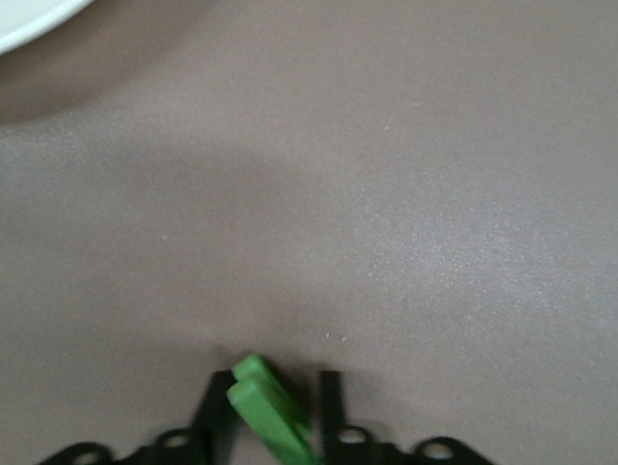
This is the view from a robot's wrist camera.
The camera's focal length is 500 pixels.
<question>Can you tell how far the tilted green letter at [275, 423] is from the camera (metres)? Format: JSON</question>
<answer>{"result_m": 0.139}</answer>
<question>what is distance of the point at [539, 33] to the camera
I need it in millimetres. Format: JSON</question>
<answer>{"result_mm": 164}</answer>
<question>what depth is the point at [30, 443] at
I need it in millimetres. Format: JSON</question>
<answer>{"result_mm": 157}</answer>
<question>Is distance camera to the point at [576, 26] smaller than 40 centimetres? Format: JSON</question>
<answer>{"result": true}</answer>
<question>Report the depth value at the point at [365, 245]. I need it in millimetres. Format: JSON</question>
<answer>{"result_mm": 162}</answer>
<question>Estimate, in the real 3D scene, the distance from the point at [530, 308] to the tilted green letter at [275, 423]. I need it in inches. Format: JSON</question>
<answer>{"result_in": 3.6}</answer>
